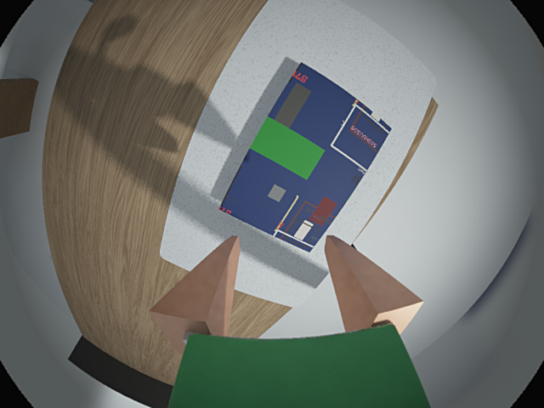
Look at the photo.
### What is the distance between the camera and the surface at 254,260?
roughly 0.318 metres

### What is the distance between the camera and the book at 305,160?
roughly 0.236 metres

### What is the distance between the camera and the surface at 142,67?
roughly 0.196 metres

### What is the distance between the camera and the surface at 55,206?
roughly 0.272 metres

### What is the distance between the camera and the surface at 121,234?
roughly 0.299 metres

